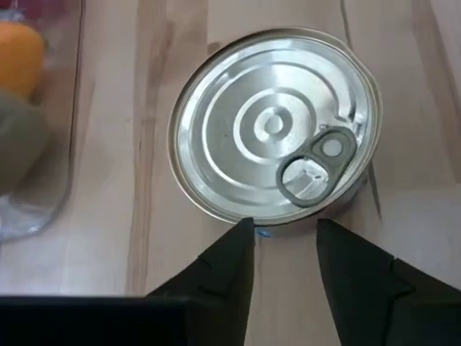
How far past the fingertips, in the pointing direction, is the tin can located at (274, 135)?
24 millimetres

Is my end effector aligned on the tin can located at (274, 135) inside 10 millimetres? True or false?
false

